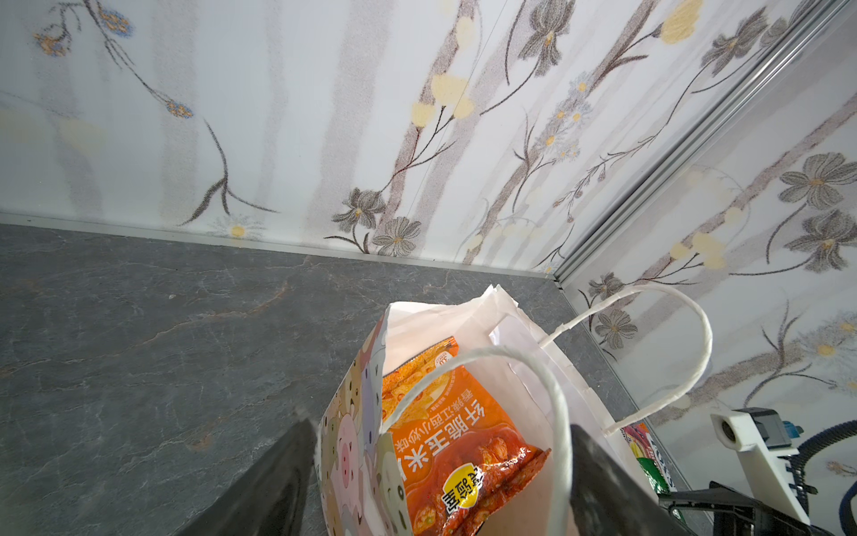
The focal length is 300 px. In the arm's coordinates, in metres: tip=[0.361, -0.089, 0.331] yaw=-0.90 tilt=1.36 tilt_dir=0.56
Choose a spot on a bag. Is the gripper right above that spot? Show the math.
Bag: at (364, 483)
Going straight down, the gripper lands: below the image
Offset right in the image: about 0.009 m
Offset up in the image: about 0.017 m
Image right, in the arm's axes = (cos(yaw), sin(yaw)) = (cos(-0.90), sin(-0.90)) = (0.622, -0.783)
Image up, in the arm's axes = (-sin(yaw), cos(yaw)) = (0.783, 0.622)
Move = offset right * image right + offset up * image up = 0.009 * (0.622, -0.783) + 0.017 * (0.783, 0.622) = (0.019, 0.004) m
Target = tip + move = (0.361, -0.089) + (0.019, 0.004) = (0.380, -0.085) m
Distance to move = sqrt(0.019^2 + 0.004^2) = 0.019 m
Lined up (within 0.02 m)? 0.019 < 0.02, so yes
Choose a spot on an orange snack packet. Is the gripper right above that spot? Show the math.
Orange snack packet: at (468, 462)
Going straight down, the gripper lands: below the image
Offset right in the image: about 0.088 m
Offset up in the image: about 0.041 m
Image right, in the arm's axes = (cos(yaw), sin(yaw)) = (cos(-0.90), sin(-0.90)) = (0.622, -0.783)
Image up, in the arm's axes = (-sin(yaw), cos(yaw)) = (0.783, 0.622)
Move = offset right * image right + offset up * image up = 0.088 * (0.622, -0.783) + 0.041 * (0.783, 0.622) = (0.087, -0.043) m
Target = tip + move = (0.361, -0.089) + (0.087, -0.043) = (0.448, -0.132) m
Distance to move = sqrt(0.087^2 + (-0.043)^2) = 0.097 m
Lined up (within 0.02 m)? 0.097 >= 0.02, so no
